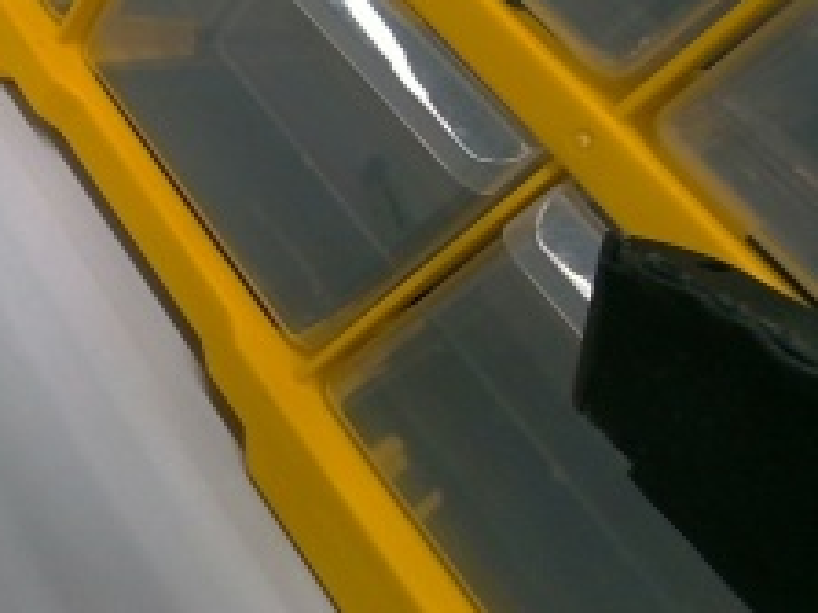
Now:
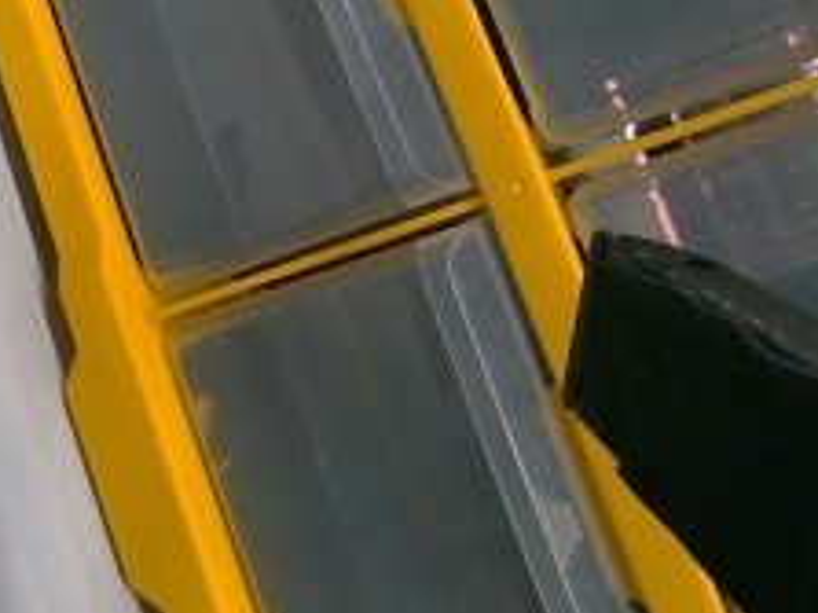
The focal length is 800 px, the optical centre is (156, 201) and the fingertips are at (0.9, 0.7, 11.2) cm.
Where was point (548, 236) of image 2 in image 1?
[638, 174]
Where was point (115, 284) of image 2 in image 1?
[255, 353]
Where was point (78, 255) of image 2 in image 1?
[216, 336]
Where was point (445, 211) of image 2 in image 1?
[526, 185]
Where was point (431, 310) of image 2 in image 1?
[541, 293]
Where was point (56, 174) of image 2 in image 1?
[179, 272]
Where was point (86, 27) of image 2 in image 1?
[166, 132]
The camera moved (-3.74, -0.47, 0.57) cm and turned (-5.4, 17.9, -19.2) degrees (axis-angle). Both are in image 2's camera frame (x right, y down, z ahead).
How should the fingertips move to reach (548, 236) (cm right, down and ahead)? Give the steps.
Match in image 1: (638, 174)
Lens distortion: small
With the camera's turn undone = (638, 174) rotated by (5.4, -17.9, 19.2) degrees = (343, 209)
Shift in x = 343 - 548 = -205 px
Pixels from centre = 343 - 156 = 187 px
Depth = (focal length * move right - pixels from centre * move ahead) / shift = (800 * (-3.74) - 187 * 0.57) / (-205) = (-2992 - 106.59) / (-205) = -3098.59 / (-205) = 15.1 cm
Right of the camera = (x - centre x) * depth / focal length = (548 - 156) * 15.1 / 800 = 7.4 cm
Down from the camera = (y - centre y) * depth / focal length = (236 - 201) * 15.1 / 800 = 0.7 cm
Offset = (right, down, depth) - fingertips = (7.4, 0.7, 15.1) - (0.9, 0.7, 11.2) = (6.5, 0.0, 3.9) cm
Between the fingers? no
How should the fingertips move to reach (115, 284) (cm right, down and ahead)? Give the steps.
Match in image 1: (255, 353)
Lens distortion: small
With the camera's turn undone = (255, 353) rotated by (5.4, -17.9, 19.2) degrees = (-36, 261)
Shift in x = -36 - 115 = -151 px
Pixels from centre = -36 - 156 = -192 px
Depth = (focal length * move right - pixels from centre * move ahead) / shift = (800 * (-3.74) - (-192) * 0.57) / (-151) = (-2992 - (-109.44)) / (-151) = -2882.56 / (-151) = 19.1 cm
Right of the camera = (x - centre x) * depth / focal length = (115 - 156) * 19.1 / 800 = -1.0 cm
Down from the camera = (y - centre y) * depth / focal length = (284 - 201) * 19.1 / 800 = 2.0 cm
Offset = (right, down, depth) - fingertips = (-1.0, 2.0, 19.1) - (0.9, 0.7, 11.2) = (-1.9, 1.3, 7.9) cm
Between the fingers? no
